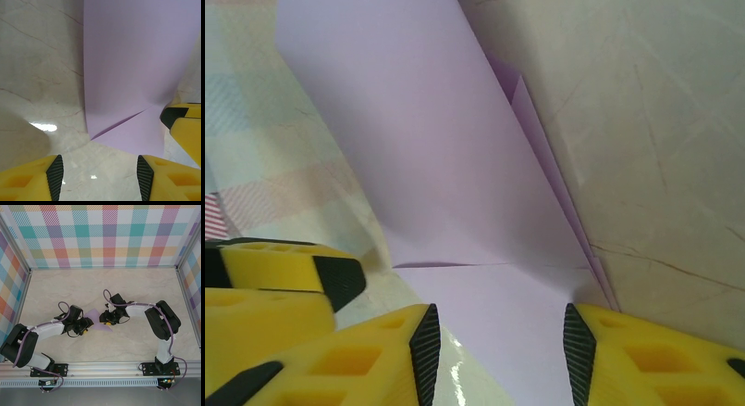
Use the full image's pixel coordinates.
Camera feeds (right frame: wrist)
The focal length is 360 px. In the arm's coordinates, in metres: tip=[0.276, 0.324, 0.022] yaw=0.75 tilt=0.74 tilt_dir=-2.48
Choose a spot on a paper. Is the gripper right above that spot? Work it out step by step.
Paper: pixel (409, 146)
Going straight down, the gripper lands at: (533, 296)
Error right in the image: about -0.051 m
Error up in the image: about 0.034 m
Image right, in the arm's axes = (cos(yaw), sin(yaw)) = (cos(0.75), sin(0.75)) = (0.732, 0.682)
Image up, in the arm's axes = (-sin(yaw), cos(yaw)) = (-0.682, 0.732)
Move = error right * image right + error up * image up = -0.051 * (0.732, 0.682) + 0.034 * (-0.682, 0.732) = (-0.061, -0.010) m
Goal = tip + move = (0.276, 0.324) + (-0.061, -0.010) = (0.215, 0.314) m
Length of the move = sqrt((-0.061)^2 + (-0.010)^2) = 0.062 m
Lined up (within 0.02 m)? 0.062 >= 0.02, so no
